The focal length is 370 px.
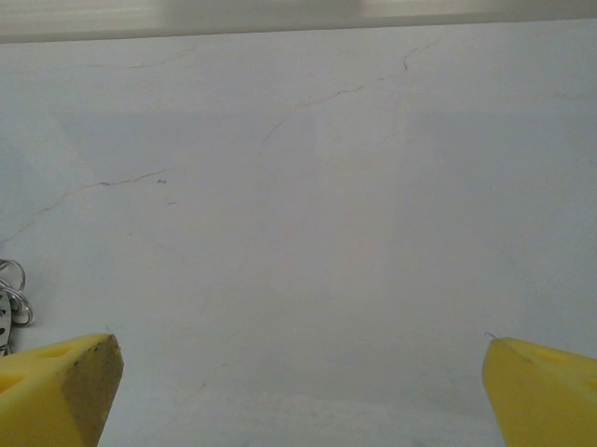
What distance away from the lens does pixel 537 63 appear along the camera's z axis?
0.952ft

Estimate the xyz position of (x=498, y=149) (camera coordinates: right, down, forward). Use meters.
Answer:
(0.129, -0.047, 0.233)

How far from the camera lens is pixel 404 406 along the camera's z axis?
0.476 ft

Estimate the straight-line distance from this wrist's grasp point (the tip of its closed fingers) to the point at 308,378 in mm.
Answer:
70

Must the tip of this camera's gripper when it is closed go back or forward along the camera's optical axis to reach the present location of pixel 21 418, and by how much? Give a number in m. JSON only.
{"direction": "back", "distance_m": 0.030}

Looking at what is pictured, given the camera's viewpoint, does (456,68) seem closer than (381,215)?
No

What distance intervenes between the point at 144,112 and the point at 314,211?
0.187 meters

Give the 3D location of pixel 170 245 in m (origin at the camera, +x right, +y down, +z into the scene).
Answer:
(-0.073, 0.013, 0.211)

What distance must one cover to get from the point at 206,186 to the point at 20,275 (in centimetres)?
11.8

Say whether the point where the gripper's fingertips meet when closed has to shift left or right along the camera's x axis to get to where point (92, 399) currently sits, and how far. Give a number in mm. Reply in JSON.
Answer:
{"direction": "left", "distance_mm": 48}

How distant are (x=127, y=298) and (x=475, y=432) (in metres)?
0.170

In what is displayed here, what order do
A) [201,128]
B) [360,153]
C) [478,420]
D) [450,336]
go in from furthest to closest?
[201,128], [360,153], [450,336], [478,420]

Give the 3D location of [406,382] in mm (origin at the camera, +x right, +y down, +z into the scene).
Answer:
(45, 66, 151)

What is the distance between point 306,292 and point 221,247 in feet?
0.187

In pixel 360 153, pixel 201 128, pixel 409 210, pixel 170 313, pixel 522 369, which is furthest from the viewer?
pixel 201 128

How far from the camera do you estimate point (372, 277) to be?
0.183m

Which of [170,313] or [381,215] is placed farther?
[381,215]

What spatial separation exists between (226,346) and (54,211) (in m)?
0.159

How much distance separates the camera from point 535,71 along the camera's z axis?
28.4cm

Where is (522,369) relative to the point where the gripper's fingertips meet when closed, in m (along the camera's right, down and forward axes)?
(0.048, -0.002, -0.015)

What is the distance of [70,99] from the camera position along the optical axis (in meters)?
0.336

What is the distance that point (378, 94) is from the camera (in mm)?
286

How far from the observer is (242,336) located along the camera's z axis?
0.171 meters

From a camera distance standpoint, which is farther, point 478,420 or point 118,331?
point 118,331

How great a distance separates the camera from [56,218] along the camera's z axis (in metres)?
0.235

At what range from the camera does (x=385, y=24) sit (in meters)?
0.384

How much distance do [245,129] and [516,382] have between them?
0.776 ft
